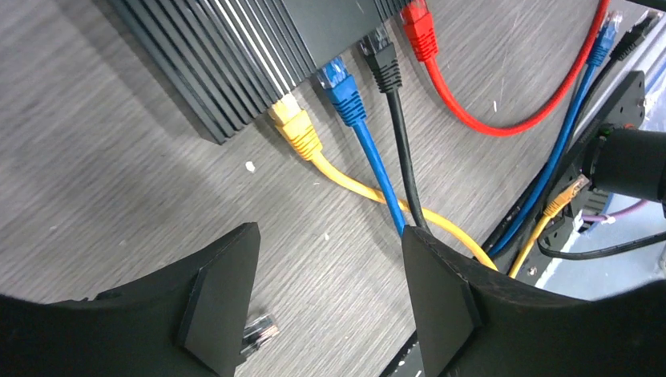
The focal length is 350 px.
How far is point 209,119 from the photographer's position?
121mm

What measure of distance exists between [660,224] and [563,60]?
0.473 m

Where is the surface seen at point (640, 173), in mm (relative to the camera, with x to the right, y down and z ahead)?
(270, -13, 298)

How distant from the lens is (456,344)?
0.274ft

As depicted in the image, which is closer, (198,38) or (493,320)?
(493,320)

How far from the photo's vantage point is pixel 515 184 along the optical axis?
293 millimetres

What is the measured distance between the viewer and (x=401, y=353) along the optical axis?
0.268 meters

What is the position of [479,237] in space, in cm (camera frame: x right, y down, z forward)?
(12.1, 4.0, 28.4)

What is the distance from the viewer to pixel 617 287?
20.62 inches

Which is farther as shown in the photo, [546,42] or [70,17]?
[546,42]

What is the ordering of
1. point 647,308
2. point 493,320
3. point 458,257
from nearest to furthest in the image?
1. point 647,308
2. point 493,320
3. point 458,257

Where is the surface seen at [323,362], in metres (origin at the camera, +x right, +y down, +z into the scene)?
(-0.006, 0.112, 0.223)

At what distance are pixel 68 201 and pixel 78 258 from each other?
0.077 ft

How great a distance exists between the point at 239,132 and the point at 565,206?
317 millimetres

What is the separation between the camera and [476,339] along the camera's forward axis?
7.2 cm

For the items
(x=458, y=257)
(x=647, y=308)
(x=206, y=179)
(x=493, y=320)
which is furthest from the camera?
(x=206, y=179)

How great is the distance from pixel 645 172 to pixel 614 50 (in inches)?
4.63

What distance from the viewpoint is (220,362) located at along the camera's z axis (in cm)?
10.1

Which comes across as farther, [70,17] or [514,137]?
[514,137]

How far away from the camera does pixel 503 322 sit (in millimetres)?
60

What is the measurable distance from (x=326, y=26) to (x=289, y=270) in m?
0.124

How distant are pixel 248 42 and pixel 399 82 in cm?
8.2

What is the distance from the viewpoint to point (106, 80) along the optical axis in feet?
0.411
